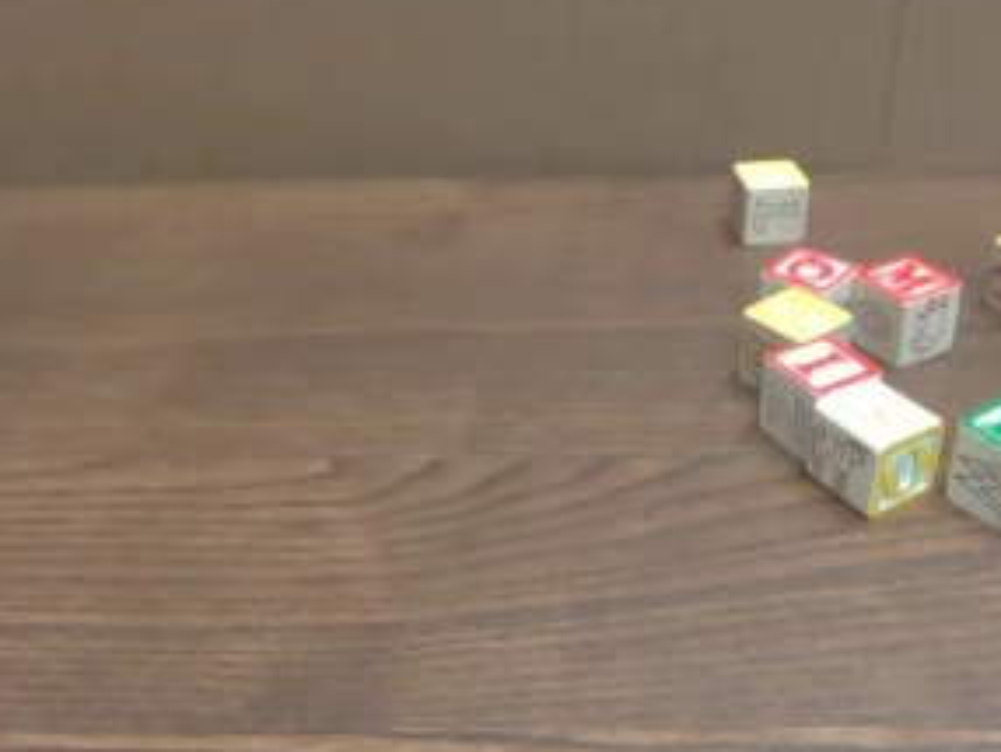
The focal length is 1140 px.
Q: How wide do my fingers need to spread to hold the red-and-white block at (901, 292)?
A: Approx. 4.0 centimeters
